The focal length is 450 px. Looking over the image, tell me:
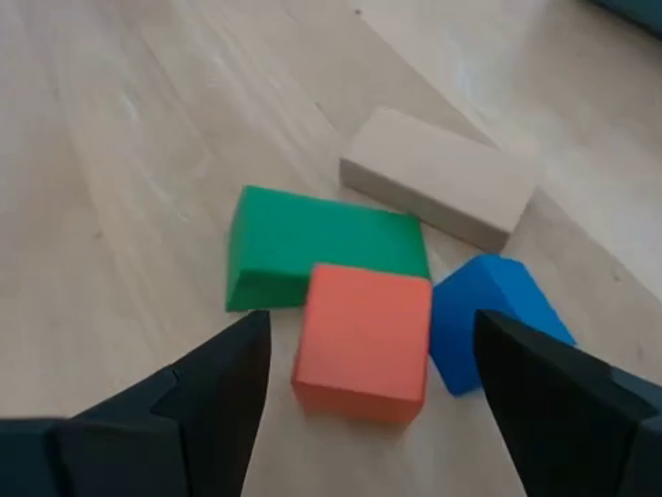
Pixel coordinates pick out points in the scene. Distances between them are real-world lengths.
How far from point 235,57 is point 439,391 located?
16.3 centimetres

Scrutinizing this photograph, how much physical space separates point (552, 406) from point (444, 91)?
5.63 inches

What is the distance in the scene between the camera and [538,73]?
0.188 meters

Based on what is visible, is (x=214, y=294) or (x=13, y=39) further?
(x=13, y=39)

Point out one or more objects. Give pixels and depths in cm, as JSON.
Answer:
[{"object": "red-orange cube", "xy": [360, 338], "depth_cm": 10.3}, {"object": "green block", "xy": [326, 249], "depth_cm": 13.1}, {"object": "blue block", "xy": [461, 311], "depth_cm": 12.1}]

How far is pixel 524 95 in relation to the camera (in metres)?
0.181

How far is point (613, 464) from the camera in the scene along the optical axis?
0.061m

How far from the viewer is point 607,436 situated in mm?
62

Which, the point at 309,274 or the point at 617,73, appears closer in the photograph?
the point at 309,274

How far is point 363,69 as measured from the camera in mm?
192

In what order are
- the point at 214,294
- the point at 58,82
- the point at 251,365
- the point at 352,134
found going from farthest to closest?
the point at 58,82 > the point at 352,134 > the point at 214,294 > the point at 251,365

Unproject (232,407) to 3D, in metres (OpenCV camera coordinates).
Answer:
(-0.017, 0.027, 0.076)

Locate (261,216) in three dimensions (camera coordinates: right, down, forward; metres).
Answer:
(-0.020, -0.009, 0.130)

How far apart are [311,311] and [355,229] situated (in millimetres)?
39

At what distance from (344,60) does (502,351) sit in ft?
0.494

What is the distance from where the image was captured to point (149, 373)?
13.0 cm

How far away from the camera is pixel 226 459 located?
0.075 metres

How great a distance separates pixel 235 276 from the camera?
12.8 centimetres
